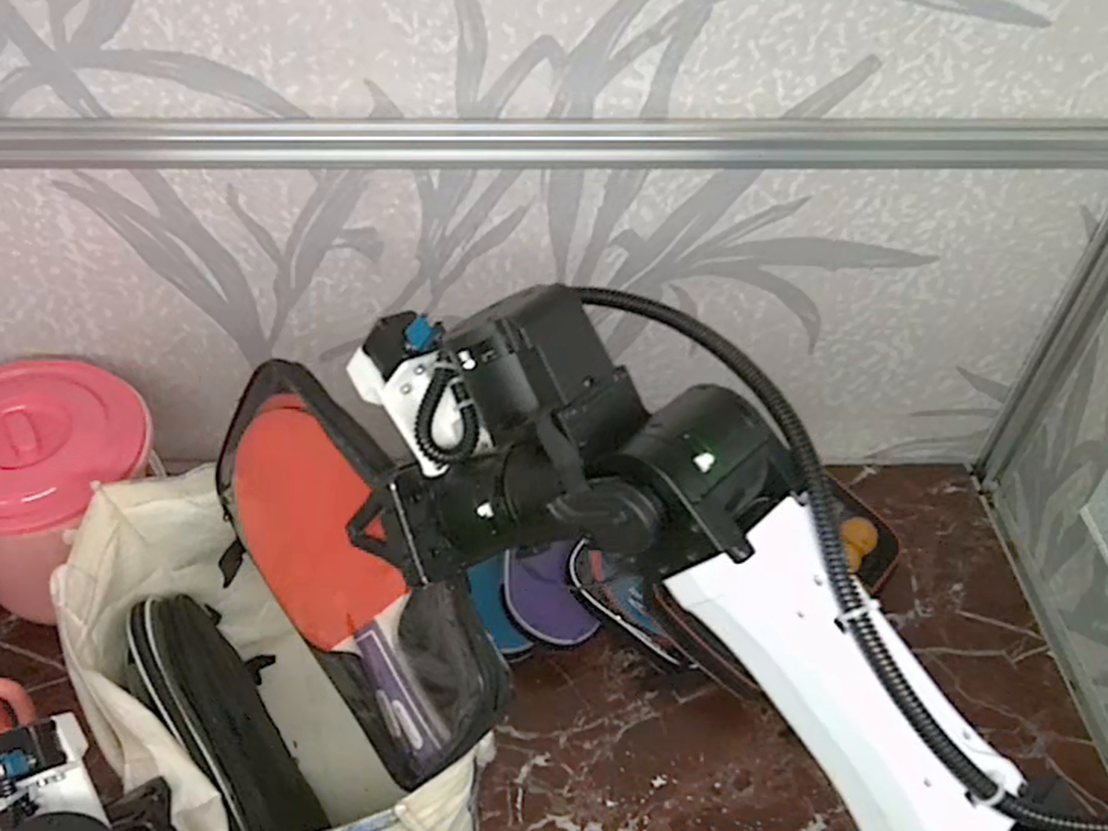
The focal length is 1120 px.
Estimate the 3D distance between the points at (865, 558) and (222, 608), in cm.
63.9
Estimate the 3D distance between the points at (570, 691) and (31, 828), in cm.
57.8
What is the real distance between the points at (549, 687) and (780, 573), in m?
0.560
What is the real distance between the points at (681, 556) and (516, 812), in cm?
52.2
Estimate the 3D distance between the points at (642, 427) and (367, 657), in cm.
28.3
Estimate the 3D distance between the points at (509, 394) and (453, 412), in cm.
8.3
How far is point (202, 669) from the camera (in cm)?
87.4
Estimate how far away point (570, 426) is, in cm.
52.1
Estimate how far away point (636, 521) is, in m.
0.487
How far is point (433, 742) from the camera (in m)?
0.709
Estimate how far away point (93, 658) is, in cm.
85.6
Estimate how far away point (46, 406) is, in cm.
101.4
